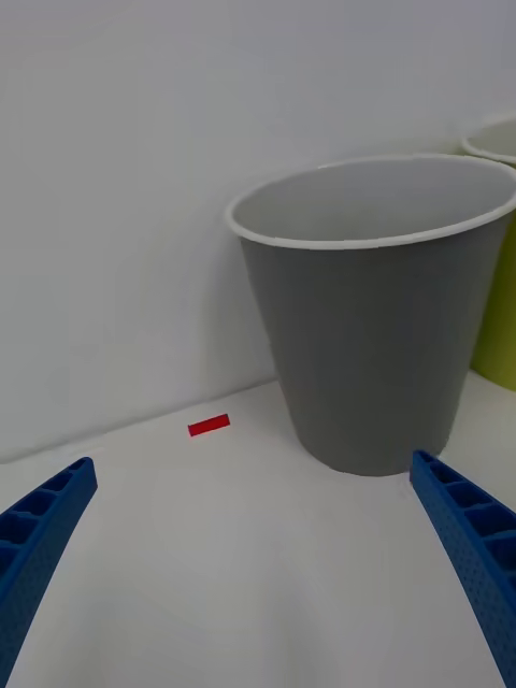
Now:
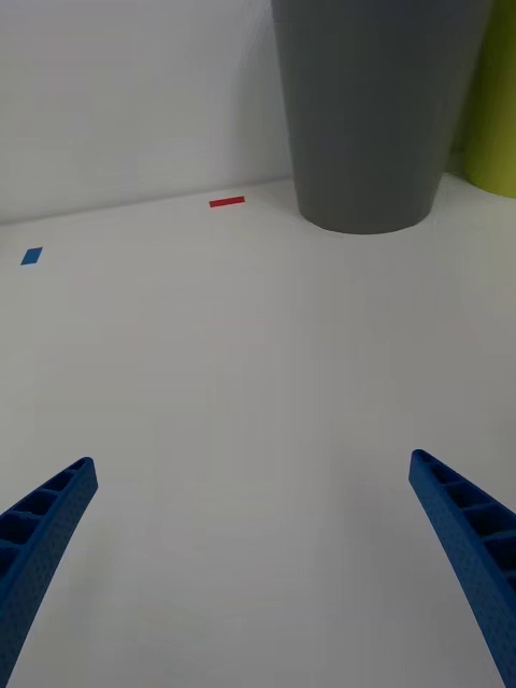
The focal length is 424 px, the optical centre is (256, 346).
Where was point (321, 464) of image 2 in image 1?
out of view
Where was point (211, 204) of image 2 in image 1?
[190, 430]
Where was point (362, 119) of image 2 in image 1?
[372, 379]
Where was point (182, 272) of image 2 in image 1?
[167, 570]
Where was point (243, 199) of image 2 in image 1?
[227, 420]
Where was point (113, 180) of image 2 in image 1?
[71, 417]
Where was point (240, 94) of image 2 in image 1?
[210, 312]
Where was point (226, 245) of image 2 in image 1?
[218, 510]
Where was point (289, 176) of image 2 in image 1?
[274, 378]
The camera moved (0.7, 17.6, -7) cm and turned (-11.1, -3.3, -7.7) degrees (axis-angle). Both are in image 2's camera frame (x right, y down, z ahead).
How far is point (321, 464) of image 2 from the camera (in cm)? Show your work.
Same point in image 1: out of view, so can't triangulate
Depth ≈ 25.2 cm
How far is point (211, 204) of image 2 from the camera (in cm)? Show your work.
Same point in image 1: (190, 430)
Lens distortion: small
With the camera's turn undone = (190, 430) rotated by (11.1, 3.3, 7.7) degrees = (211, 339)
Shift in y = 339 - 204 = 135 px
Pixels from centre = 339 - 346 = -7 px
Depth = (focal length · move down - pixels from centre · move ahead) / shift = (424 · 17.6 - (-7) · (-7)) / 135 = (7462.4 - 49) / 135 = 7413.4 / 135 = 54.9 cm
